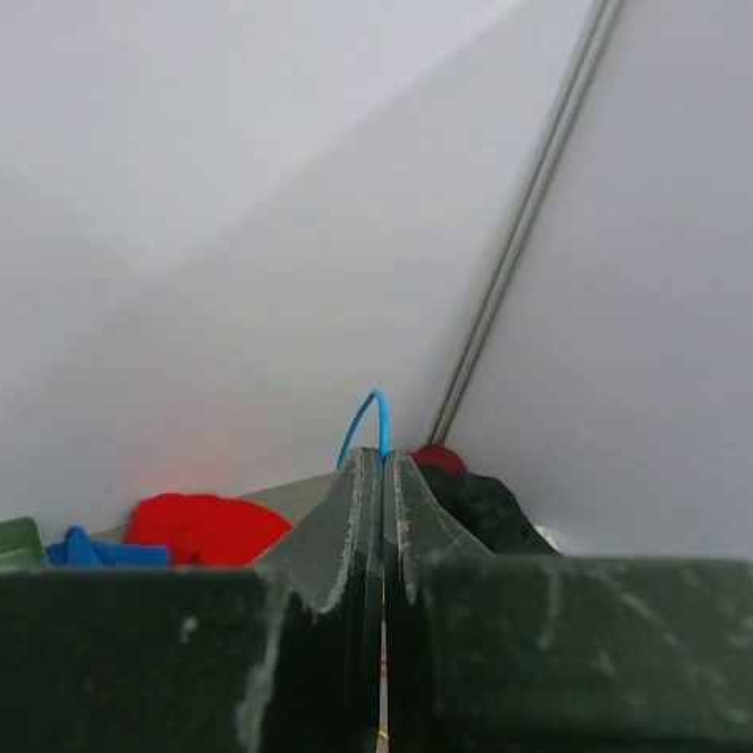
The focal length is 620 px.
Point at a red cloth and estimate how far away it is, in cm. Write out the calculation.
Location: (434, 454)
Endpoints: (418, 450), (463, 464)
Size in the image = √((463 - 418)² + (464 - 450)²) = 47 px
Real size ≈ 8.8 cm
Distance from the camera = focal length × real size / size in the image = 620 × 8.8 / 47 = 116.1 cm
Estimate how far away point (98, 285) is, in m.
0.66
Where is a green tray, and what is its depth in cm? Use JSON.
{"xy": [5, 544], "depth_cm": 78.1}
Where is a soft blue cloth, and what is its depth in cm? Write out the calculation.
Location: (79, 552)
Endpoints: (49, 546), (163, 546)
Size in the image = 163 - 49 = 114 px
Real size ≈ 15.0 cm
Distance from the camera = focal length × real size / size in the image = 620 × 15.0 / 114 = 81.6 cm
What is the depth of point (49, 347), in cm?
66.9
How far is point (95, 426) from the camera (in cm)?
76.2
